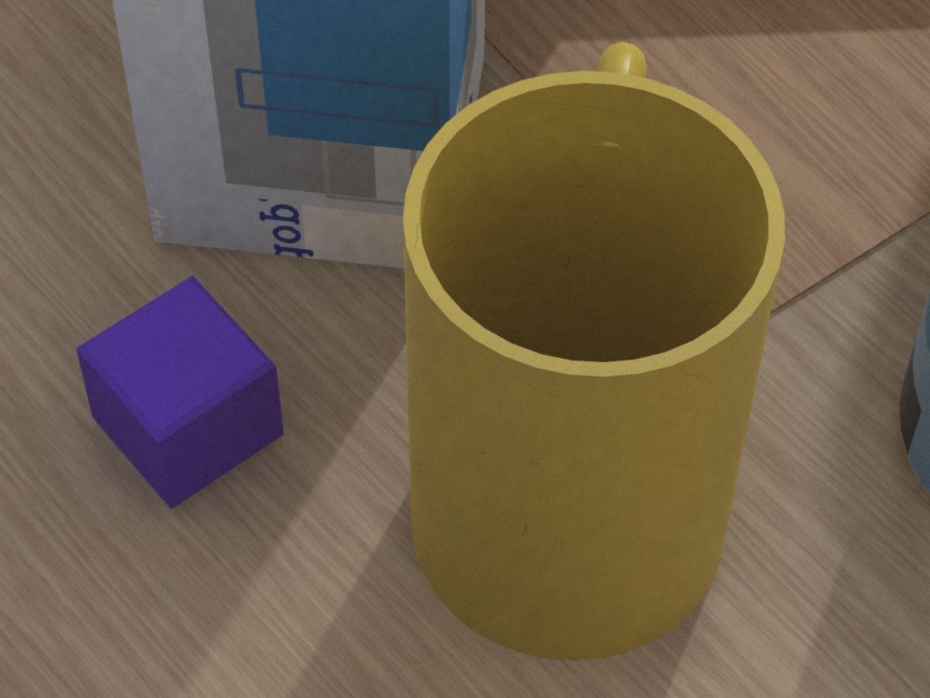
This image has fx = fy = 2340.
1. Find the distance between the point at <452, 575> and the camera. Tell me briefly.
That's 493 mm.
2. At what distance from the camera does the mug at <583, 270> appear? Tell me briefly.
Roughly 497 mm from the viewpoint.
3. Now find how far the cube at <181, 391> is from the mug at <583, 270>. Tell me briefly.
Straight line: 90 mm.
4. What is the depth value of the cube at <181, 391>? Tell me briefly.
It's roughly 502 mm from the lens.
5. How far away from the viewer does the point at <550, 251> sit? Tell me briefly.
I'd say 491 mm.
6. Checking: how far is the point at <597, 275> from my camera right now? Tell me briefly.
Roughly 498 mm from the viewpoint.
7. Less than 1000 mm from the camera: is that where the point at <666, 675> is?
Yep.
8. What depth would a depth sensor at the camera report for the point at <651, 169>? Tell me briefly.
Roughly 464 mm.
